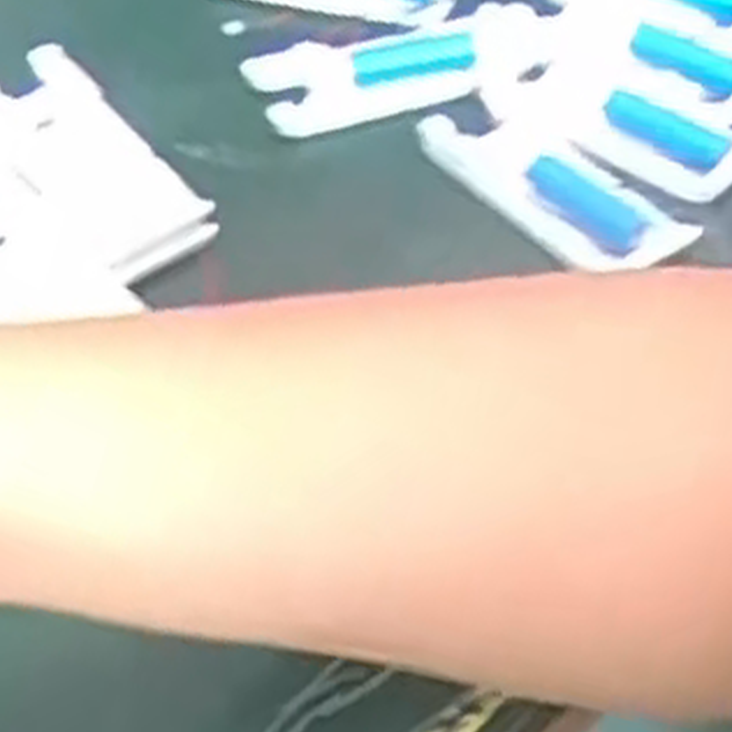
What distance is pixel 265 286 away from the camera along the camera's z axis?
520 mm

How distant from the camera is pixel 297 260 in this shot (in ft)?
1.712

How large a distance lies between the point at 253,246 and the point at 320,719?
181mm

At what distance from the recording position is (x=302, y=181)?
0.540 metres

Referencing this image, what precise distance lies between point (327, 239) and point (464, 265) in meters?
0.049

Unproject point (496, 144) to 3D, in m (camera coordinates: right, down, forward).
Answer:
(0.048, -0.080, 0.558)

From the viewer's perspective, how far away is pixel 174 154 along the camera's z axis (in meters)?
0.566

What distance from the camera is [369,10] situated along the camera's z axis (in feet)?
2.055

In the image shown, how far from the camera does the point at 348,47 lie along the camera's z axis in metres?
0.602

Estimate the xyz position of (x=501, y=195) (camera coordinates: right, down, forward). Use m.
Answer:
(0.049, -0.061, 0.548)

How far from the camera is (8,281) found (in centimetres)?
52.5

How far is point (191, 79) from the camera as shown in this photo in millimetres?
592

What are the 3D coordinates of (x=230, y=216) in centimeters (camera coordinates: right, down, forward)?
(-4.7, -5.1, 52.1)

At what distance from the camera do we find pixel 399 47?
1.953ft
